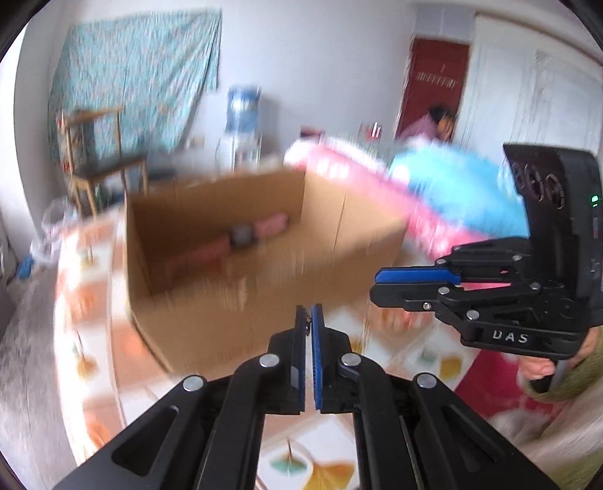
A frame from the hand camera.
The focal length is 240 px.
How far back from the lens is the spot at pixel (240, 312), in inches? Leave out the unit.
7.1
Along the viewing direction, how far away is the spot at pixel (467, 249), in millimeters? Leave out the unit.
156
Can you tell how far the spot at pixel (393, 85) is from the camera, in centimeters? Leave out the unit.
238.5
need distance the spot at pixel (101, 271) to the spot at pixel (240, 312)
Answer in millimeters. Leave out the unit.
288
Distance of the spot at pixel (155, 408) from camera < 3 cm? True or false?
False
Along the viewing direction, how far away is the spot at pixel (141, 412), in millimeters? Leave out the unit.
148
